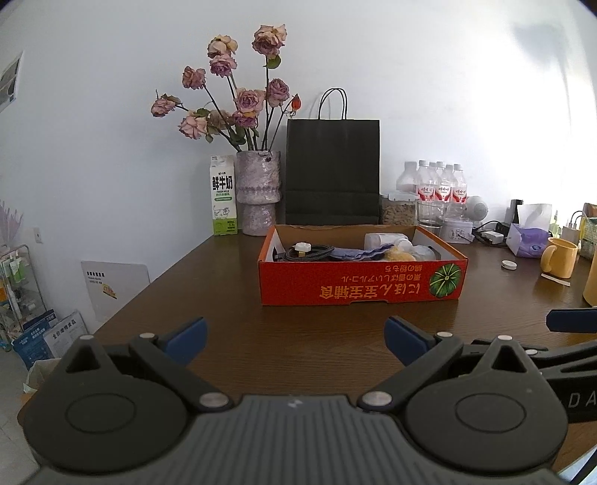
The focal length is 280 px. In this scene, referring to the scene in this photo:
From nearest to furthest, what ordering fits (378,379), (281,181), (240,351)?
(378,379), (240,351), (281,181)

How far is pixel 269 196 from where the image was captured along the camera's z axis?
2.449ft

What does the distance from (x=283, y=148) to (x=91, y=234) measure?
902 mm

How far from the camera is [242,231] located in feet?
2.635

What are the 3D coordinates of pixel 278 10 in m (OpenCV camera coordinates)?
(-0.060, -0.785, 0.662)

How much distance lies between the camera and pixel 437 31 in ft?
2.049

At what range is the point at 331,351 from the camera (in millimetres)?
306

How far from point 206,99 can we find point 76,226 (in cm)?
82.5

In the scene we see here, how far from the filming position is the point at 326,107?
0.759m

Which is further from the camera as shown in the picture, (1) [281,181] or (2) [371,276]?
(1) [281,181]

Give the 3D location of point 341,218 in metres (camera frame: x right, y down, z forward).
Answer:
(0.121, -0.086, 0.743)

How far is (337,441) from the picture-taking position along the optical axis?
0.045 m

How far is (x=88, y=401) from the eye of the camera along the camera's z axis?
0.046 m

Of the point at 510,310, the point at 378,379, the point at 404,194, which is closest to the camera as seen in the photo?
the point at 378,379

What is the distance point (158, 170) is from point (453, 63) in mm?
1081

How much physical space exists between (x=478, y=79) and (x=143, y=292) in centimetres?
112.6

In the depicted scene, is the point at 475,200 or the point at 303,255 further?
the point at 475,200

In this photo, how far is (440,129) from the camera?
0.737 meters

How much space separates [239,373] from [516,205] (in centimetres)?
101.7

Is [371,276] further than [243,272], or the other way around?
[243,272]

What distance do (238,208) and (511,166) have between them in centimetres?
95.0

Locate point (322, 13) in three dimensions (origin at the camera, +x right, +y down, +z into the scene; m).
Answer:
(0.083, -0.759, 0.654)

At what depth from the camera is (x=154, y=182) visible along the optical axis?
0.881 metres
